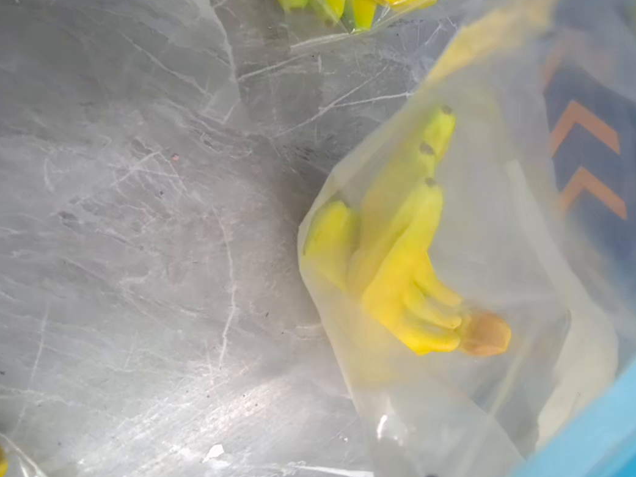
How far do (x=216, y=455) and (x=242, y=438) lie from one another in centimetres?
1.8

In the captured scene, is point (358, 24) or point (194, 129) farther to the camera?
point (358, 24)

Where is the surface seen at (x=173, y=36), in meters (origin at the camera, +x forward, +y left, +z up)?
(0.264, 0.081, 0.110)

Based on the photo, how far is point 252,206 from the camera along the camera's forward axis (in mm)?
285

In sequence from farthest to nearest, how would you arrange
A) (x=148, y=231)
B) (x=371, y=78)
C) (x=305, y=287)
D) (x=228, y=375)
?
(x=371, y=78) → (x=305, y=287) → (x=228, y=375) → (x=148, y=231)

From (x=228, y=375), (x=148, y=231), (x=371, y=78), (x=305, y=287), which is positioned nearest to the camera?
(x=148, y=231)

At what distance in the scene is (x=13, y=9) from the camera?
8.95 inches

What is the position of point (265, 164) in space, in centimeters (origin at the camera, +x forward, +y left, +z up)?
(29.1, 3.3, 4.6)

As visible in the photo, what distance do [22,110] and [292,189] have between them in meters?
0.146

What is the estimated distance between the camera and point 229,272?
27.7 cm

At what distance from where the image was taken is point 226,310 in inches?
10.88

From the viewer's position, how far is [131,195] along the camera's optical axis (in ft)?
0.824

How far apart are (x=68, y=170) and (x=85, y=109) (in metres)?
0.032

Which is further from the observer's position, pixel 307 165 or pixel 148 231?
pixel 307 165

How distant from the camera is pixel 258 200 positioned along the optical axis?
0.288 meters

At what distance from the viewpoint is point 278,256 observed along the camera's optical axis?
29.5 centimetres

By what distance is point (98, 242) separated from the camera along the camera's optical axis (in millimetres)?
243

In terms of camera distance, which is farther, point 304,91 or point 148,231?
point 304,91

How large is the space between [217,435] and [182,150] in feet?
0.558

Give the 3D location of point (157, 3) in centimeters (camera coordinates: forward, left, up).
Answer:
(25.9, 8.8, 12.4)

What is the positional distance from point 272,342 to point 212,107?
0.149 metres

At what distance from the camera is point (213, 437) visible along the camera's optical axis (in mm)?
271
